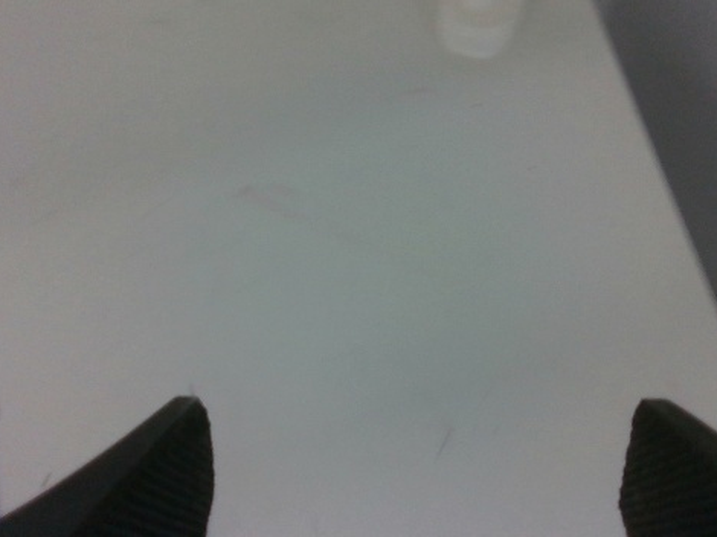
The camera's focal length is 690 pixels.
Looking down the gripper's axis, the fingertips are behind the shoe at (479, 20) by 35.0 centimeters.
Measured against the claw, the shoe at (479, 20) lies right.
